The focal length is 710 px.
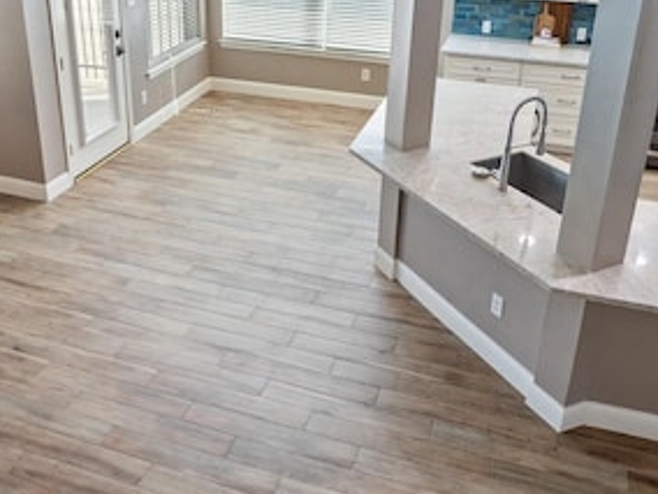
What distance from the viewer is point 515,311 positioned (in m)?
3.65

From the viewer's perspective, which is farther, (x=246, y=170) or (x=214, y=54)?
(x=214, y=54)

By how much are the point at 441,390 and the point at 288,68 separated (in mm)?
4484

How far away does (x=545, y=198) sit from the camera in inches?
158

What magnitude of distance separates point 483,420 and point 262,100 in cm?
469

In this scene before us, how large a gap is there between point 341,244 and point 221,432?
1.83 m

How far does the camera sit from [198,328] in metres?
4.00

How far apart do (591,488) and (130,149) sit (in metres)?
4.45

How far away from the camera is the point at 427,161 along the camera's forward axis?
13.1 ft

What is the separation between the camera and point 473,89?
4946mm

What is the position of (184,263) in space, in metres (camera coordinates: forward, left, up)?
(4.57, 0.94, -0.09)

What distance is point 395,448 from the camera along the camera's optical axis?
333 cm

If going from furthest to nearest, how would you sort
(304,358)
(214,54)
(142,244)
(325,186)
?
1. (214,54)
2. (325,186)
3. (142,244)
4. (304,358)

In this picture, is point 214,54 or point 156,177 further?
point 214,54

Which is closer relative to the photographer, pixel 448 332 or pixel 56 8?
pixel 448 332

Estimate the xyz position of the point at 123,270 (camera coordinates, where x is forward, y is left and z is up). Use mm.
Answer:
(4460, 1304, -136)

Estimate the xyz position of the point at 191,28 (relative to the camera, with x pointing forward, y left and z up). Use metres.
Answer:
(7.02, 1.43, 2.25)

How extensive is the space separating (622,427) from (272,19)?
5.14 meters

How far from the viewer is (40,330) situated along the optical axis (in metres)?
3.92

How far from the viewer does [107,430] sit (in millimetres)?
3334

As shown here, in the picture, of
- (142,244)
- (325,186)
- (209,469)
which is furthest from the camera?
(325,186)

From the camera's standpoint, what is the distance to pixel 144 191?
5.42 meters

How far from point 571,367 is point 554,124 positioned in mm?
3294
